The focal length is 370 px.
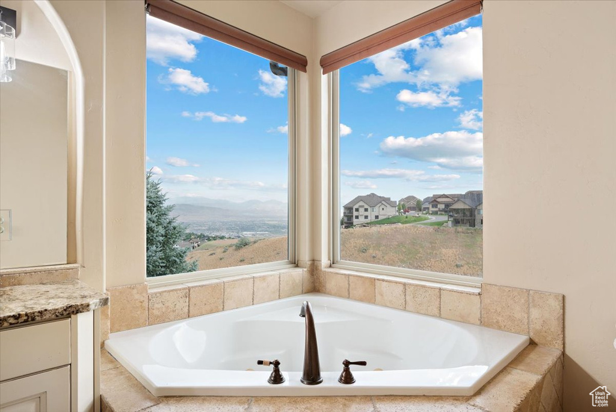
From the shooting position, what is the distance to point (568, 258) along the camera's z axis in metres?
1.65

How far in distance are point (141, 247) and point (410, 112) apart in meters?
1.78

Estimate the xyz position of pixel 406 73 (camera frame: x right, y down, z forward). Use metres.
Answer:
(0.64, -0.85, 2.38)

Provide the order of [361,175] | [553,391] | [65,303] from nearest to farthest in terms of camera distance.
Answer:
[65,303] → [553,391] → [361,175]

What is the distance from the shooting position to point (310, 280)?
272cm

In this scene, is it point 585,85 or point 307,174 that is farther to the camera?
point 307,174

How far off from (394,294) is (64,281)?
1703 mm

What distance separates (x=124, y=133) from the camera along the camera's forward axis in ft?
6.08

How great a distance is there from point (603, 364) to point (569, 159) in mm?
887

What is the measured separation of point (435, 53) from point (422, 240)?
1138 mm

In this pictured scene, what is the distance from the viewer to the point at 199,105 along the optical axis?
2.30 metres

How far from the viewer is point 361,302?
7.87ft

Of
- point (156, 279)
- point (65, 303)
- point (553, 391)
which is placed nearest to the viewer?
point (65, 303)

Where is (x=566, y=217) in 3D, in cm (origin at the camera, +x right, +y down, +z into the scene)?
(116, 5, 165)

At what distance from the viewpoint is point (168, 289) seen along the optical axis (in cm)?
198

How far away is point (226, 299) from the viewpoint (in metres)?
2.21

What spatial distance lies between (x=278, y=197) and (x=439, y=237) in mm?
1156

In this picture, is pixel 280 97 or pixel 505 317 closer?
pixel 505 317

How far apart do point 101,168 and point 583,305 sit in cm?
223

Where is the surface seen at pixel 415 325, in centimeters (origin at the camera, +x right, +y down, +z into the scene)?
(60, 66, 205)

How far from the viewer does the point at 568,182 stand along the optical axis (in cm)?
165

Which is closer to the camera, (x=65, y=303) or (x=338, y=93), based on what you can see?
(x=65, y=303)

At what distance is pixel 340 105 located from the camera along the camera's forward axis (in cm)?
276
